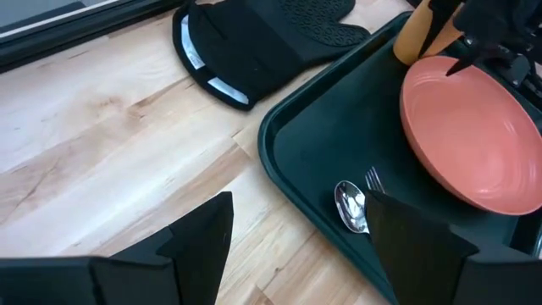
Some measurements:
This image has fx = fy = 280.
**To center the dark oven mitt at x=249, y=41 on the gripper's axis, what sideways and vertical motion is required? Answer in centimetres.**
left: 4.2 cm, then up: 7.2 cm

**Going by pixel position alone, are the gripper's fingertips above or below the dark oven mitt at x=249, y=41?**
below

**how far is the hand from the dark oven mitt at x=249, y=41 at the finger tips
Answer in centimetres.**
about 28.8 cm

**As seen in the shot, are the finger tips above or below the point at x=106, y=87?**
below

